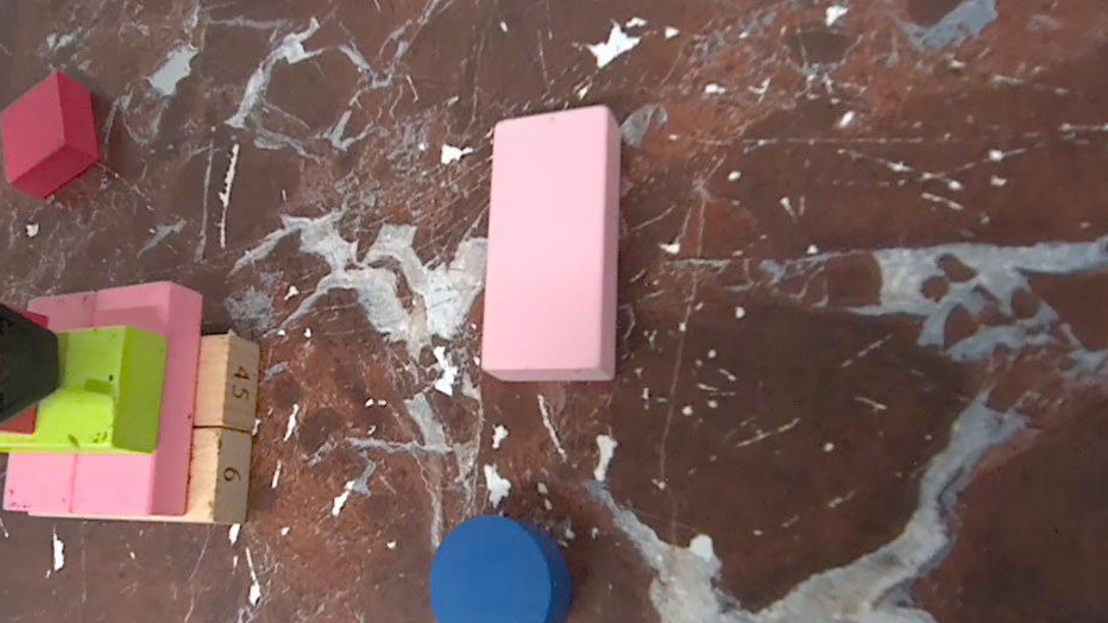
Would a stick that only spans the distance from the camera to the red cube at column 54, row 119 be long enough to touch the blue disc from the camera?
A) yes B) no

A

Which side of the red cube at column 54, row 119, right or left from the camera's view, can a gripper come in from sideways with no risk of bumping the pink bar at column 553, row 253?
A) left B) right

A

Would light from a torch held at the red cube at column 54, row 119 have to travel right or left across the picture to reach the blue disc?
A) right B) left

A

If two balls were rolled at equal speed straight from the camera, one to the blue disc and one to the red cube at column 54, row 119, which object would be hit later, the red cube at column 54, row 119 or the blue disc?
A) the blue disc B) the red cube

B

